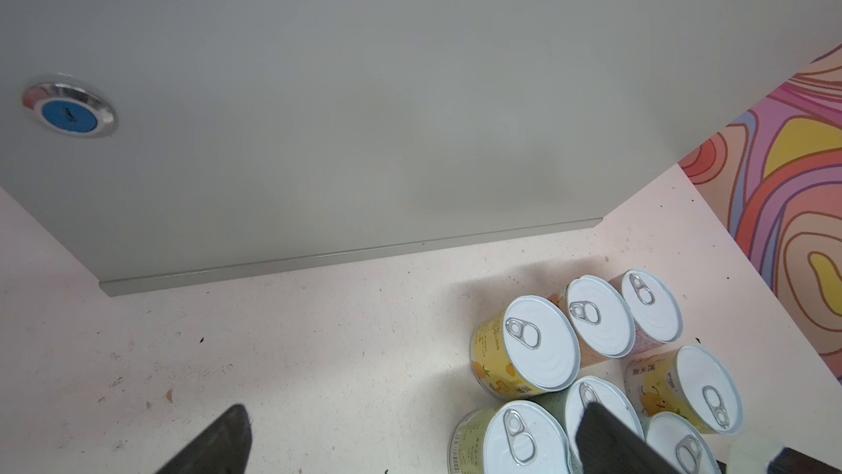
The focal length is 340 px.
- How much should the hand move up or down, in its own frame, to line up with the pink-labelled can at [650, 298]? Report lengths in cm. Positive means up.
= -13.2
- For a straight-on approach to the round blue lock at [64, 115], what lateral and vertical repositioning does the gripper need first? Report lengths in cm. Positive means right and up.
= (-13.7, +6.6)
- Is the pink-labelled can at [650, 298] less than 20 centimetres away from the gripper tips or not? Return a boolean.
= false
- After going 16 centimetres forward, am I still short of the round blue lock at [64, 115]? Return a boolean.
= false
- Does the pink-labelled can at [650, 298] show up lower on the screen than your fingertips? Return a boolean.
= false
